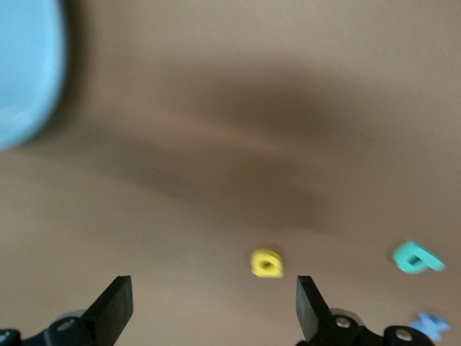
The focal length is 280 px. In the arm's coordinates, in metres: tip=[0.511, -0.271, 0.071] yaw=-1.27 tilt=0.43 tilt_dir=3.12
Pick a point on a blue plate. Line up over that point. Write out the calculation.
Blue plate: pixel (32, 25)
Where the gripper would land: (232, 208)
Offset right in the image ≈ -0.127 m
Offset up in the image ≈ 0.136 m
Image right, in the arm's axes = (cos(yaw), sin(yaw)) = (cos(-1.27), sin(-1.27)) = (0.296, -0.955)
Image up, in the arm's axes = (-sin(yaw), cos(yaw)) = (0.955, 0.296)
Move = offset right × image right + offset up × image up = -0.127 × (0.296, -0.955) + 0.136 × (0.955, 0.296) = (0.092, 0.162) m
New position = tip + move = (0.511, -0.271) + (0.092, 0.162) = (0.603, -0.109) m
Distance to move = √(0.092² + 0.162²) = 0.186 m
Already lined up (within 0.02 m)? 0.186 ≥ 0.02, so no
